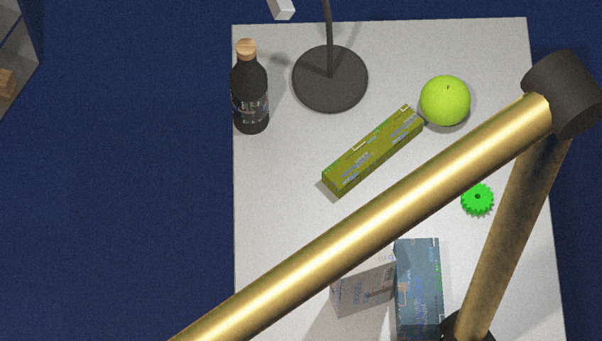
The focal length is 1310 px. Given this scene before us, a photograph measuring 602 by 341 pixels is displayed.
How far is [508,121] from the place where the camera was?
4.075 feet

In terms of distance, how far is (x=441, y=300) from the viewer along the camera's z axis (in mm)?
1959

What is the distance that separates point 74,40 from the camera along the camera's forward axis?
121.42 inches

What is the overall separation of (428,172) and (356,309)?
0.785 m

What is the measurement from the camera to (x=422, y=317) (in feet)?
6.388

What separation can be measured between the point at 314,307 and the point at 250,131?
1.040ft

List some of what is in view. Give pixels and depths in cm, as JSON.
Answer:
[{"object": "box", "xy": [372, 150], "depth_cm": 210.3}]

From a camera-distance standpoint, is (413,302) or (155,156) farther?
(155,156)

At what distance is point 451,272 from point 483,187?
15.0 cm

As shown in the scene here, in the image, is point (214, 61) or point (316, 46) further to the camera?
point (214, 61)

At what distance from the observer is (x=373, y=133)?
211.6 cm

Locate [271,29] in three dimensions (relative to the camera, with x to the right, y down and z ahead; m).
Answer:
(-0.050, -0.241, 2.246)

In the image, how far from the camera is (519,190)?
1405 mm

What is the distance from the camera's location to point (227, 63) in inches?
120.37

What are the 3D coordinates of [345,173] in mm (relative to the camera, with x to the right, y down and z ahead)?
(70, 5, 2085)

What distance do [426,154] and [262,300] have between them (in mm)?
918

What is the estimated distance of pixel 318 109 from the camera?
2.164 metres

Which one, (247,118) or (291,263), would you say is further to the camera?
(247,118)
